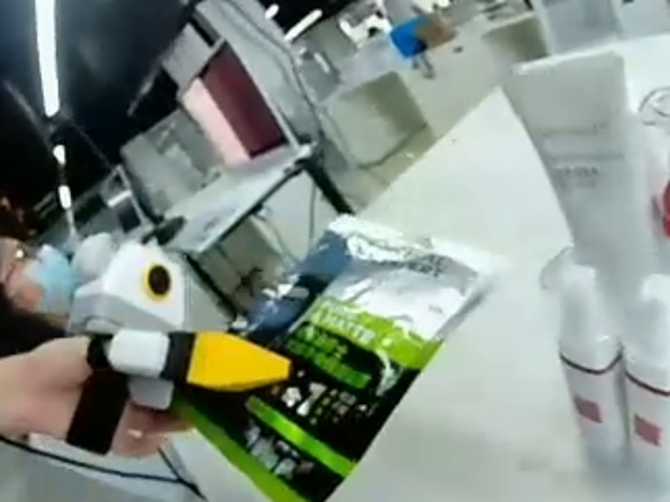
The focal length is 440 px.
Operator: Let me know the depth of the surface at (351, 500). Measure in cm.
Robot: 26.0 centimetres
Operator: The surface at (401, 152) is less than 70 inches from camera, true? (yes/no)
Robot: no
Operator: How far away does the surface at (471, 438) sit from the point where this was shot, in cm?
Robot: 25.4 centimetres
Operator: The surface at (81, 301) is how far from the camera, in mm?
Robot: 261 millimetres
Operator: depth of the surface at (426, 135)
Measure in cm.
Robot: 386.9 centimetres
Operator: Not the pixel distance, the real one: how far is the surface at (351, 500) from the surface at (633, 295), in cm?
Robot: 22.3 centimetres
